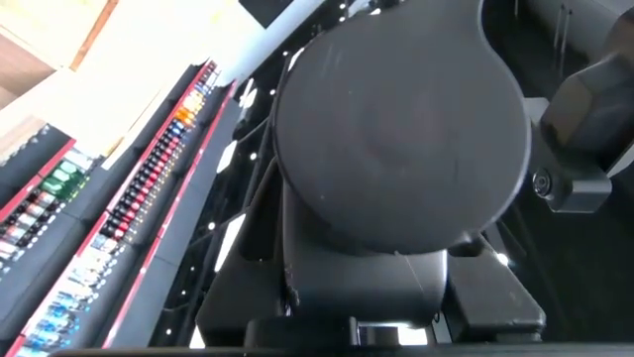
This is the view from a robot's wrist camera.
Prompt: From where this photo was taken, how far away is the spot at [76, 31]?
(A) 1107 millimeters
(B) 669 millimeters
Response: (B)

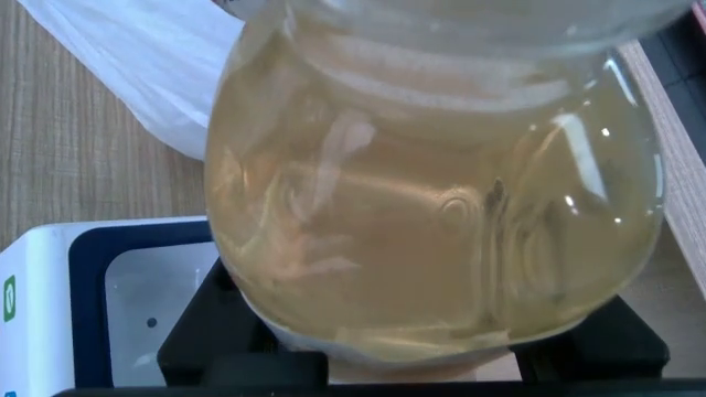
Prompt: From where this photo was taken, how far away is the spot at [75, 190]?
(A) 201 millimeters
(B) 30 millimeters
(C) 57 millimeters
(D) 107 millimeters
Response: (A)

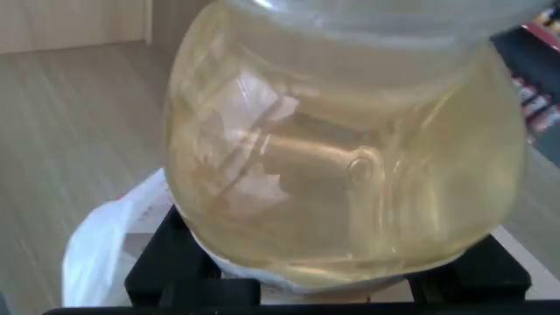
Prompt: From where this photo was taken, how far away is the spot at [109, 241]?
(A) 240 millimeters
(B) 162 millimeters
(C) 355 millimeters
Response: (A)

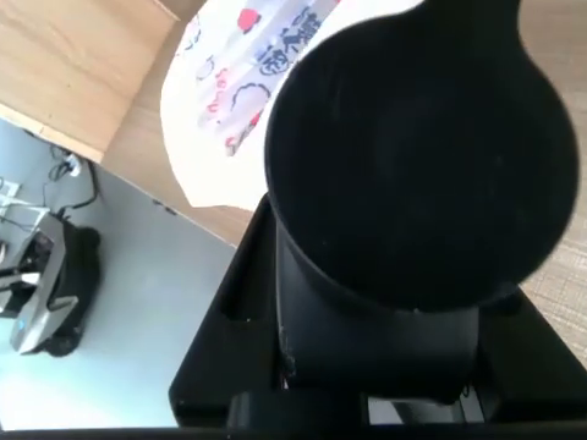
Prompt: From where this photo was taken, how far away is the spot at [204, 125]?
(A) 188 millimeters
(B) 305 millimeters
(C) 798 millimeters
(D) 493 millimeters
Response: (D)

